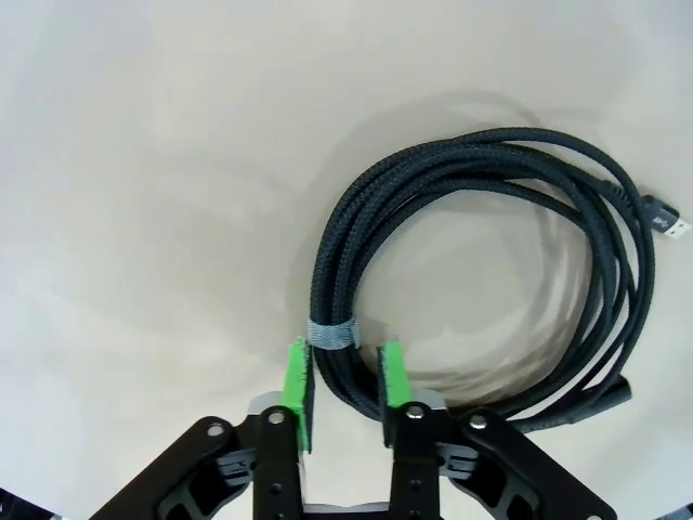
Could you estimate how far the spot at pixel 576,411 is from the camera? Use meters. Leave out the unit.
0.162

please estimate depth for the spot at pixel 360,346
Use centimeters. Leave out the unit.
16.1

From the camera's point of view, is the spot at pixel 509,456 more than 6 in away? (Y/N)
N

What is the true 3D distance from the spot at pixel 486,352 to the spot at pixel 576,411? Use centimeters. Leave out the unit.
6.2

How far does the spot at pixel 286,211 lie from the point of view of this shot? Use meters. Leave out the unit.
0.142

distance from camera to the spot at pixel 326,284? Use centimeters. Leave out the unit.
14.0

